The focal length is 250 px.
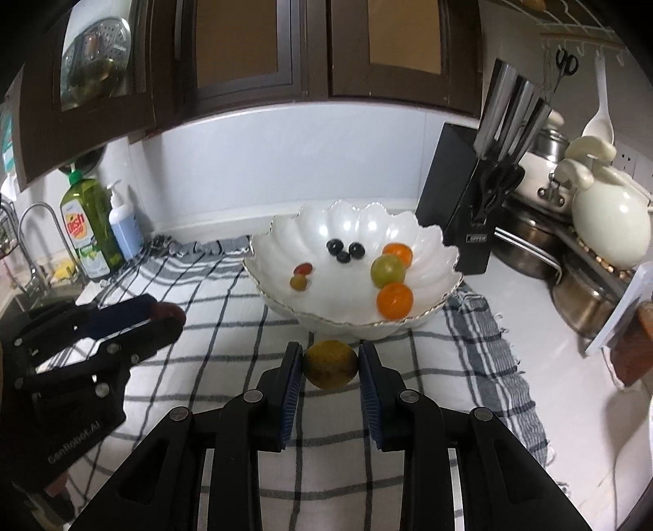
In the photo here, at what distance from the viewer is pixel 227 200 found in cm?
45.0

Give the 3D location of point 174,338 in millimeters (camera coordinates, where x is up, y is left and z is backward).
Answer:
(-33, 92, -125)

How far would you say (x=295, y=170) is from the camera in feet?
1.416

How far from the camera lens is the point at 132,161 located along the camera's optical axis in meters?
0.350

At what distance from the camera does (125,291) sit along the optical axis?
0.361 metres

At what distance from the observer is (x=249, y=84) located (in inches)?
16.42

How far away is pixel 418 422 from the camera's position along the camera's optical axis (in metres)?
0.065

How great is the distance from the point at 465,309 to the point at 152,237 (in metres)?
0.608

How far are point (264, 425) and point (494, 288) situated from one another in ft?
1.331

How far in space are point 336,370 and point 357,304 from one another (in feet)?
0.702

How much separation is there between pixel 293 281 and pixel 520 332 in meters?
0.332

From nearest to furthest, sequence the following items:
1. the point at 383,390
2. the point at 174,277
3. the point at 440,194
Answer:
the point at 383,390 < the point at 440,194 < the point at 174,277

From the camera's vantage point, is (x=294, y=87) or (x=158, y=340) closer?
(x=158, y=340)

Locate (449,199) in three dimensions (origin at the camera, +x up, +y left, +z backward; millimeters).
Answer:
(121, -177, -331)

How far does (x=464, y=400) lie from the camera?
0.703 ft

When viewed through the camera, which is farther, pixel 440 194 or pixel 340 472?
pixel 440 194

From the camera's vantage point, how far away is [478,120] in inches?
16.46

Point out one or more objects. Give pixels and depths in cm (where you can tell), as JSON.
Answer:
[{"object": "checked cloth", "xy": [228, 339], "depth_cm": 28.8}, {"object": "green fruit", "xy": [387, 271], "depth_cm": 32.4}, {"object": "black knife block", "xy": [469, 204], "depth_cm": 30.9}, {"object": "blue pump bottle", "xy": [122, 224], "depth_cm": 36.3}, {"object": "green dish-soap bottle", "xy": [88, 220]}, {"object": "sink tap", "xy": [22, 239]}]
